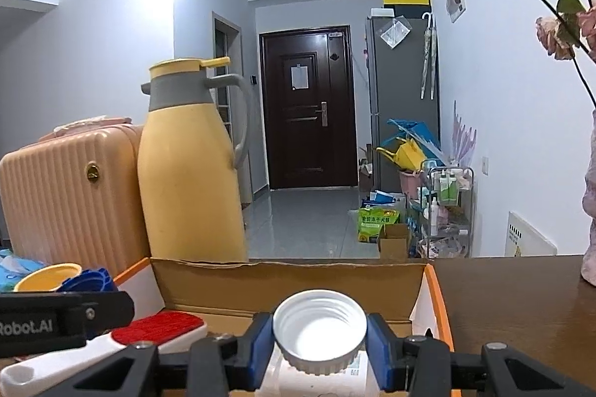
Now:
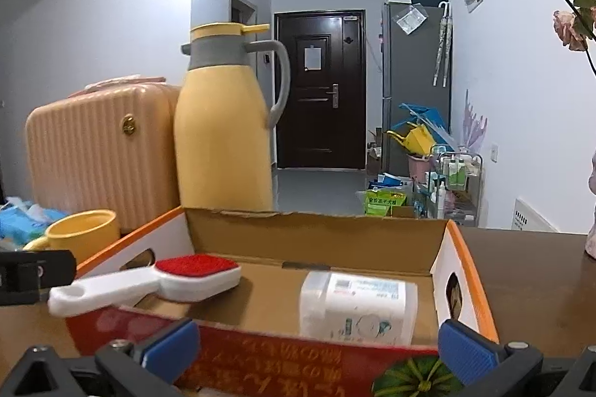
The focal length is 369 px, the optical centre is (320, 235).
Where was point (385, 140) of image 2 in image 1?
[375, 156]
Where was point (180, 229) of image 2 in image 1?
[147, 281]
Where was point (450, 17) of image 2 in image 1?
[434, 28]
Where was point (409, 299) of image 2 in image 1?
[371, 375]
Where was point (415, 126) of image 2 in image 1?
[404, 142]
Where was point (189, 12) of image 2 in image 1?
[172, 38]
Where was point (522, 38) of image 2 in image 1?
[506, 46]
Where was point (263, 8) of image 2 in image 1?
[247, 29]
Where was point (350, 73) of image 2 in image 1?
[337, 90]
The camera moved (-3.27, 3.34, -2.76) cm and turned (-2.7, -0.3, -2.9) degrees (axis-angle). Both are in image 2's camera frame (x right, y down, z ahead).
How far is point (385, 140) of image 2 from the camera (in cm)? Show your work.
Match in image 1: (375, 156)
Lens distortion: small
Without the rotation = (375, 156) rotated by (2.7, 0.3, 2.9) degrees = (382, 141)
Parallax in x = 382 − 385 = -3 px, too small to triangulate
Depth ≈ 293.5 cm
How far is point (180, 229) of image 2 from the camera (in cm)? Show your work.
Match in image 1: (147, 281)
Lens distortion: too large to triangulate
Depth ≈ 43.6 cm
